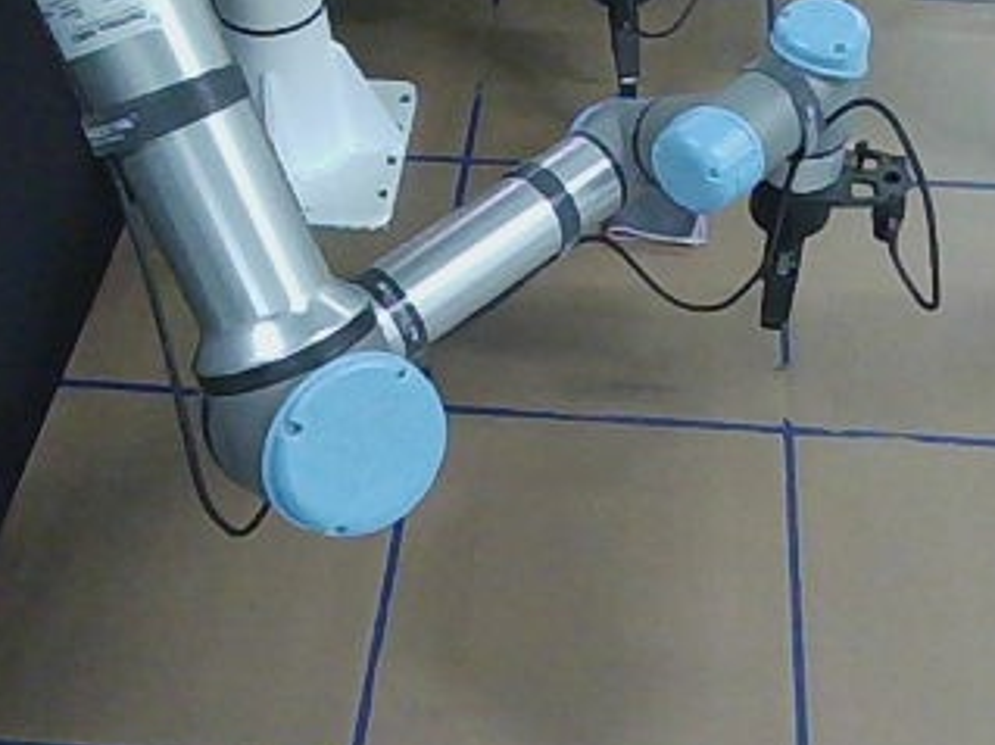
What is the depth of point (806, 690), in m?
1.06
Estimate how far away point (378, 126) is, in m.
1.44
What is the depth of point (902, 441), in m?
1.23
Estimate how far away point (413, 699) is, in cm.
106.2
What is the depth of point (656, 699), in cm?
106.0
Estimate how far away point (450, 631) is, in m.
1.10
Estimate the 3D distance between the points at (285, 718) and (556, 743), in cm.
24.9
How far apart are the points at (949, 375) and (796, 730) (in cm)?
46.5
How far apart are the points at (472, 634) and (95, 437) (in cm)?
46.0
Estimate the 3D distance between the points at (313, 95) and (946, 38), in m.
0.90
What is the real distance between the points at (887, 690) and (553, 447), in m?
0.41
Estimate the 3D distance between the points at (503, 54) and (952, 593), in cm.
96.8
